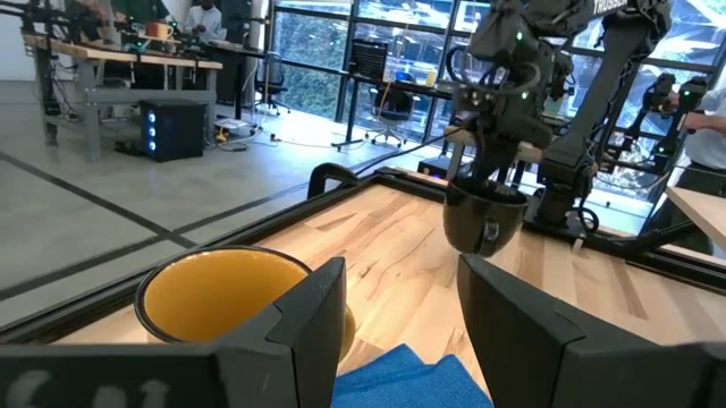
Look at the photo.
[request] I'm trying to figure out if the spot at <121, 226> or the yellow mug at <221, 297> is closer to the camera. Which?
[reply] The yellow mug at <221, 297>, I think.
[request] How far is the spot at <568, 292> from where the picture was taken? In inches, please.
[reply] Its depth is about 20.3in.
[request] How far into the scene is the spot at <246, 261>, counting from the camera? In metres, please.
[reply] Estimated at 0.285m.
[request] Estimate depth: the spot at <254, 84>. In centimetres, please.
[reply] Close to 477.1cm.
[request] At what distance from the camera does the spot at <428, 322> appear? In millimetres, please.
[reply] I'd estimate 400mm.
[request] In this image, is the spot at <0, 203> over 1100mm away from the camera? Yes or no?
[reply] yes
